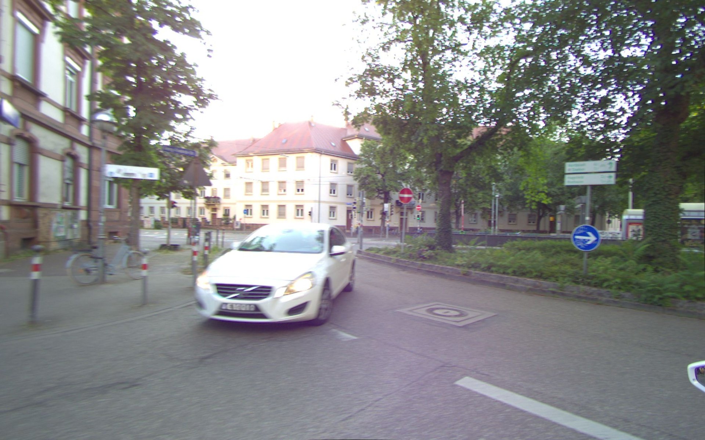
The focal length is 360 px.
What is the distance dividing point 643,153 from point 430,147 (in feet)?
20.1

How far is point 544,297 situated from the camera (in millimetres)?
7864

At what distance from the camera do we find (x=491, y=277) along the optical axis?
380 inches

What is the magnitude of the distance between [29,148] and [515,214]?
59.3m

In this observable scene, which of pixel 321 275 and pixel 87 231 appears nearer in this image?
pixel 321 275

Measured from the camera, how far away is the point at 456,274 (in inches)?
413

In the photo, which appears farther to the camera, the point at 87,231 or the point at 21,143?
the point at 87,231

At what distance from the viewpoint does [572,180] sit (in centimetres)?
868

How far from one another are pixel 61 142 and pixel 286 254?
1448cm

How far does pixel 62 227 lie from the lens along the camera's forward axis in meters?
13.7

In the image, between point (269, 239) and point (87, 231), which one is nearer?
point (269, 239)

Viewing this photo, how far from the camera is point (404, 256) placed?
520 inches

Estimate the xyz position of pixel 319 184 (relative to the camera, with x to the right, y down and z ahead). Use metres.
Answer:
(-4.60, -4.77, 46.75)

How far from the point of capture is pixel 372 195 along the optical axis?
174 feet

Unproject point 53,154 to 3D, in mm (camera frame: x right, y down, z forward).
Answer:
(-11581, -2513, 13881)

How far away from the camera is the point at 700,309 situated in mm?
6611

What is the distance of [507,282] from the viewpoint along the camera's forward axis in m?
9.22

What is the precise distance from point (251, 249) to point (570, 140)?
1234 centimetres

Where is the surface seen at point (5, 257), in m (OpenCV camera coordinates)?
(-9.82, 0.96, 10.16)

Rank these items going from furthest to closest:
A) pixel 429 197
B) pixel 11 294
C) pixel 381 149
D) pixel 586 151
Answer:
pixel 429 197, pixel 381 149, pixel 586 151, pixel 11 294

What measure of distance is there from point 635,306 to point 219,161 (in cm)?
5974

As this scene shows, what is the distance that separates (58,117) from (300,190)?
107 feet

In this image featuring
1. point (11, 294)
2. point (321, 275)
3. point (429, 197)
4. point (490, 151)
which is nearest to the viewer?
point (321, 275)
